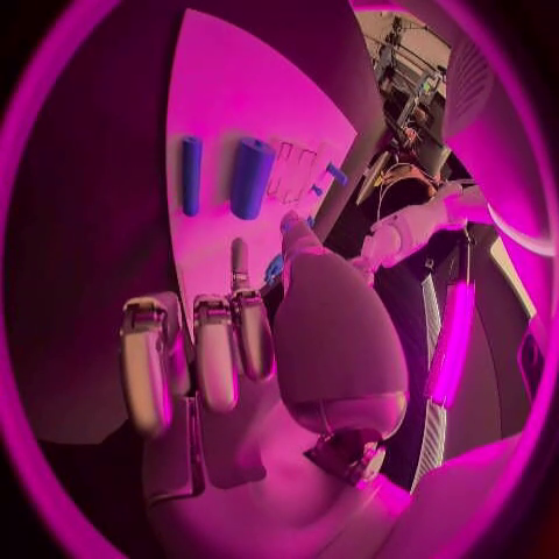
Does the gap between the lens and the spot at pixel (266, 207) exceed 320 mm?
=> No.
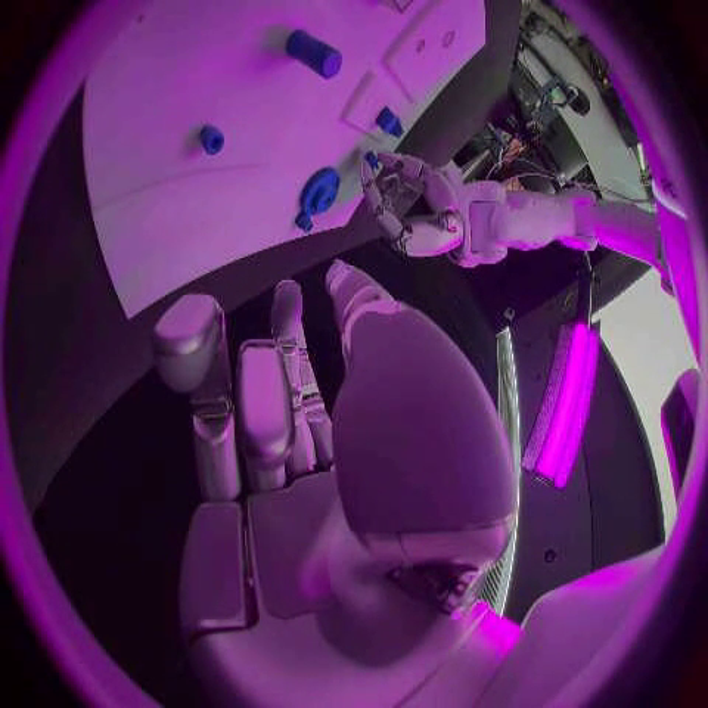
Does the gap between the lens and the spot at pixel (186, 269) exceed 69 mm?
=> Yes.
